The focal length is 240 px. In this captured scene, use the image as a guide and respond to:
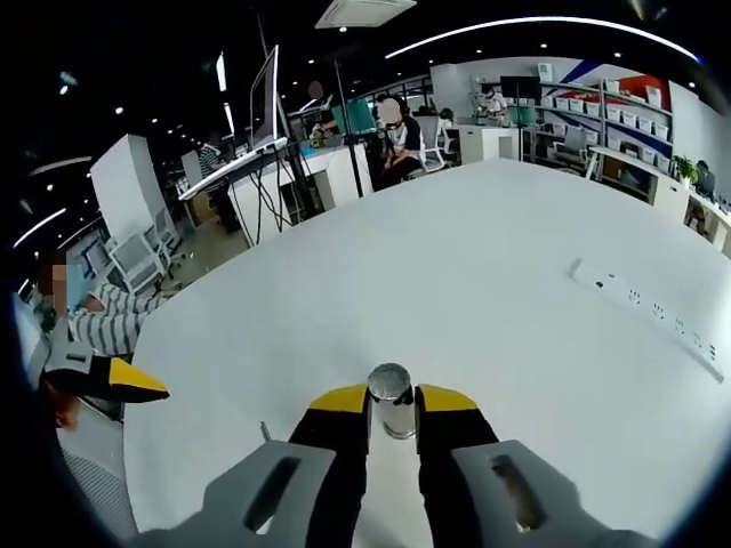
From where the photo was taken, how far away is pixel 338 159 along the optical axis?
5.764ft

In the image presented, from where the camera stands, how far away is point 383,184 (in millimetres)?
2178

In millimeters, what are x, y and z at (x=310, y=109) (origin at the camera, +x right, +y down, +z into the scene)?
(-1356, -3295, 3679)

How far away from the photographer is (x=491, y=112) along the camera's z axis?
321.9cm

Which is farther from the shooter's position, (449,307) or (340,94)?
(340,94)

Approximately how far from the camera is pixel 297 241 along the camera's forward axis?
15.53 inches

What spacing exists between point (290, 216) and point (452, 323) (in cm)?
205.3

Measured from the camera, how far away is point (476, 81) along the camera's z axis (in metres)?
3.47

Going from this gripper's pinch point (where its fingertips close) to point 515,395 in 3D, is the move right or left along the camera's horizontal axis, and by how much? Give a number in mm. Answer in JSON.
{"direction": "right", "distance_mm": 90}

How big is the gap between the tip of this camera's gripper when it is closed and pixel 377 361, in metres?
0.06

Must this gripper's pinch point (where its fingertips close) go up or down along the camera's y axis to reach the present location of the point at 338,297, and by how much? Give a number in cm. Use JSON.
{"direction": "up", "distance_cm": 4.3}

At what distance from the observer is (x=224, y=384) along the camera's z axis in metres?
0.18

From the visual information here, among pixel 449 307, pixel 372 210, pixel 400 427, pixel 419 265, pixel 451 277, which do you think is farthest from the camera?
pixel 372 210

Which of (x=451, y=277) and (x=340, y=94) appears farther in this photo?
(x=340, y=94)

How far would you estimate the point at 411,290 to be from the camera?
0.807ft

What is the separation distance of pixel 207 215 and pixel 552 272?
4882 mm

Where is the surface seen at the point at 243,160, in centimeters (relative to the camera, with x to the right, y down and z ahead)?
(-27.4, -23.9, 38.7)

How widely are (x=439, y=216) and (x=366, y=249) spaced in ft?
0.47

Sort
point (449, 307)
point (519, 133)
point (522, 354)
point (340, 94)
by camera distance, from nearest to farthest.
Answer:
point (522, 354) < point (449, 307) < point (340, 94) < point (519, 133)

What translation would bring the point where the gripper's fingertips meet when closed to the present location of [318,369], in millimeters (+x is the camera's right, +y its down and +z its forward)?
(-55, 12, 60)

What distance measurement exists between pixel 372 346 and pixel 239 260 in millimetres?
328

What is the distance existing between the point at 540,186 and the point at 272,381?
63.4 centimetres

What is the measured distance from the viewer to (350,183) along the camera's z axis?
188.8cm

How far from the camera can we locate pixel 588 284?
0.641 feet

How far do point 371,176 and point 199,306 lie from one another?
2138 mm

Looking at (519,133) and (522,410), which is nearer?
(522,410)

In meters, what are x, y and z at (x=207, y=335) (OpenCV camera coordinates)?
(-0.215, 0.069, 0.239)
